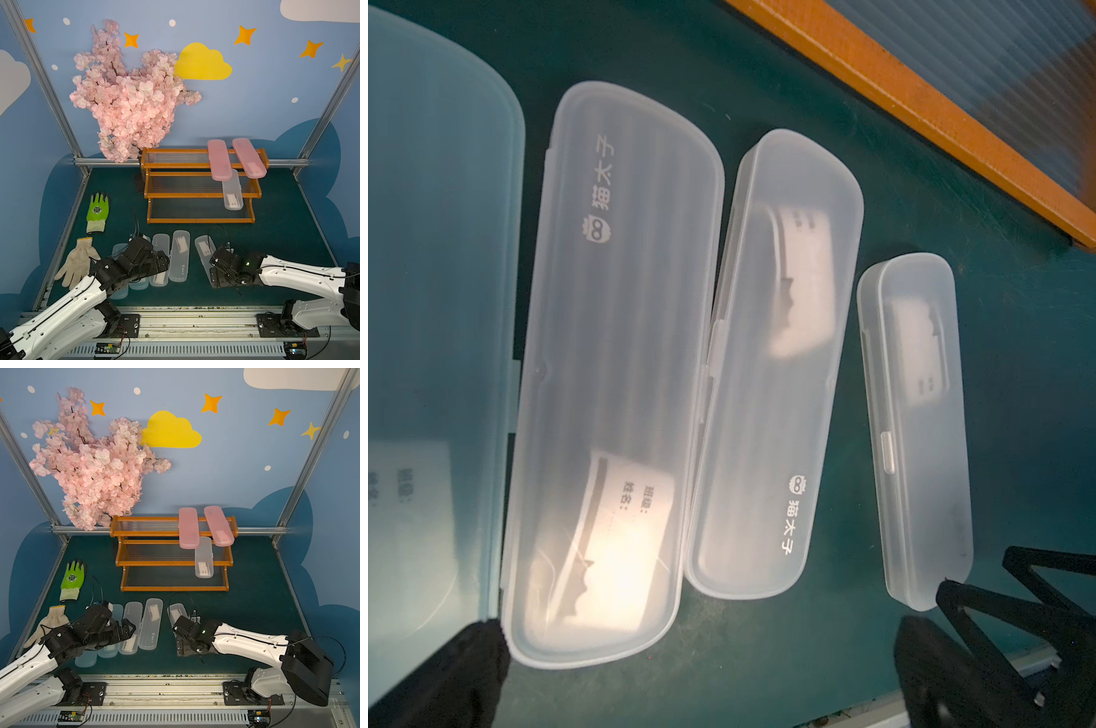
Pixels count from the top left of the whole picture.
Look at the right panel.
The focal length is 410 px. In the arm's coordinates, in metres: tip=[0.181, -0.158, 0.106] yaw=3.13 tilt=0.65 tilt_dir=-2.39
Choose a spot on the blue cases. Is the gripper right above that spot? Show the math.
Blue cases: at (368, 317)
Going straight down, the gripper lands at: (607, 509)
Offset right in the picture ≈ -0.075 m
Offset up in the picture ≈ 0.068 m
Picture right, in the arm's axes = (cos(yaw), sin(yaw)) = (cos(3.13), sin(3.13)) = (-1.000, 0.012)
Picture up, in the arm's axes = (-sin(yaw), cos(yaw)) = (-0.012, -1.000)
Move = offset right × picture right + offset up × picture up = -0.075 × (-1.000, 0.012) + 0.068 × (-0.012, -1.000) = (0.074, -0.069) m
New position = tip + move = (0.181, -0.158) + (0.074, -0.069) = (0.255, -0.227) m
Distance to move = √(0.074² + (-0.069)²) = 0.101 m
Lined up (within 0.02 m)? 0.101 ≥ 0.02, so no
